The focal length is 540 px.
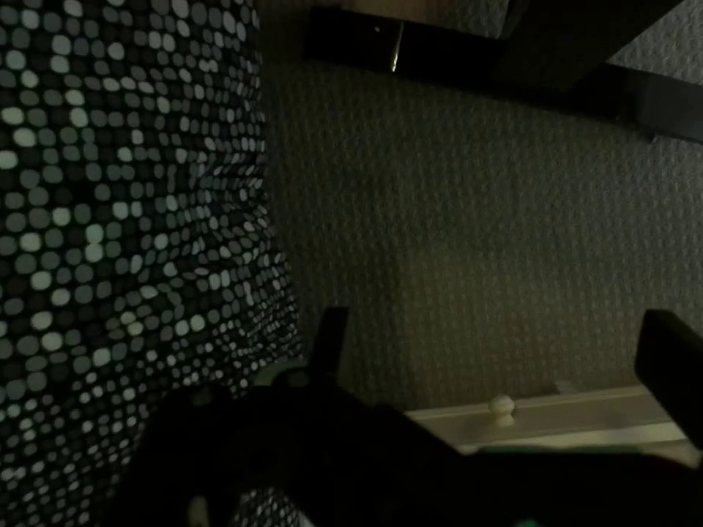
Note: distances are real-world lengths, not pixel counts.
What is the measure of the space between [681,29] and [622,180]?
23.6 cm

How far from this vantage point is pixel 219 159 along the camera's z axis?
0.34 m

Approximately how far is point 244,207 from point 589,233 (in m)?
0.63

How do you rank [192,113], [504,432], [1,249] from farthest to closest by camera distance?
[504,432] > [192,113] > [1,249]

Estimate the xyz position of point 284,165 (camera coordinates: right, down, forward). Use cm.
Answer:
(-10.5, -15.5, 86.2)

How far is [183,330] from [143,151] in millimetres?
98

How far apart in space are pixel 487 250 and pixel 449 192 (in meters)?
0.11

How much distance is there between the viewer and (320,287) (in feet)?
2.88

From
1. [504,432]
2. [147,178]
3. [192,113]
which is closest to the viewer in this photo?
[147,178]

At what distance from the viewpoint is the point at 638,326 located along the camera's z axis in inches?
32.75

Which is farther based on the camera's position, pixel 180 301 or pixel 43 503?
pixel 180 301

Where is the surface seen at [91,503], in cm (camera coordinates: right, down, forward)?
(-12.5, 11.6, 26.8)

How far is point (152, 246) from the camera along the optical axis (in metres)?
0.30

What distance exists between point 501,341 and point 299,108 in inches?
19.32

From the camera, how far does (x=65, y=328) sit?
0.26 metres

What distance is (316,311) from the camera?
2.903 ft

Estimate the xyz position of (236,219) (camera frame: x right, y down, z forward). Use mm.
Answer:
(-77, -29, 366)

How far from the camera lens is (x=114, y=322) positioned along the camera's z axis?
0.913 ft

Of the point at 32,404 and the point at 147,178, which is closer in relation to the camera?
the point at 32,404

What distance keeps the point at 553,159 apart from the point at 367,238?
31.5cm

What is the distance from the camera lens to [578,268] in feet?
2.73

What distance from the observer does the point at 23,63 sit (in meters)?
0.26

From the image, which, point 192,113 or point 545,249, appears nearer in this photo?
point 192,113
